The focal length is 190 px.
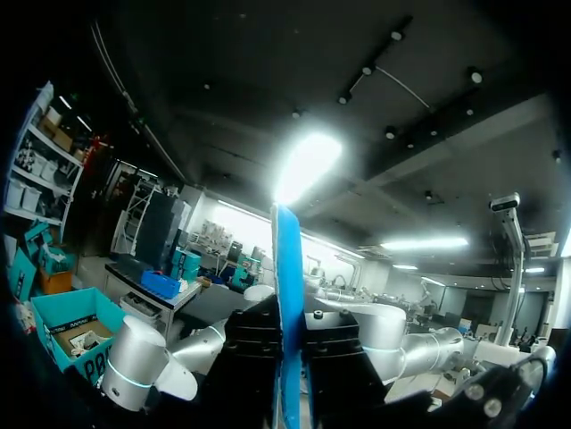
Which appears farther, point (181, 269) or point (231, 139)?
point (231, 139)

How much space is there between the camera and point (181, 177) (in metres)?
4.073

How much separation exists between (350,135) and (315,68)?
2.801 ft

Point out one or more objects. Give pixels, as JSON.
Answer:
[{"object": "thin blue blade", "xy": [288, 269]}]

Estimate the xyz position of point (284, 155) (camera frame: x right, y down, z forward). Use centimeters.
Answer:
(-10.4, -93.6, 257.1)

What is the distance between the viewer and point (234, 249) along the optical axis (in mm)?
4296

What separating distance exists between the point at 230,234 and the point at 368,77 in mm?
4246

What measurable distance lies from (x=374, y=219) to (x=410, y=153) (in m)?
2.010

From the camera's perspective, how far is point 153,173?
11.606 feet

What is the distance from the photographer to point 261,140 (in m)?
2.405

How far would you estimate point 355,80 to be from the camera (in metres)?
1.209

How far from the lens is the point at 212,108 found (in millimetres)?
1982

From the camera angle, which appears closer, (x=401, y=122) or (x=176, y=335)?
(x=176, y=335)

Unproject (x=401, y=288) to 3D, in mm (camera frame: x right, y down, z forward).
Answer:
(3103, 1902, 4457)

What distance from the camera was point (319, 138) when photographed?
1640 millimetres

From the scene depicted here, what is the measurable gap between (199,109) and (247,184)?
2.075 meters

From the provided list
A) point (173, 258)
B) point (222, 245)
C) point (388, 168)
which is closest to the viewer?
point (173, 258)

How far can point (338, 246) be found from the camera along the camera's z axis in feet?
14.679
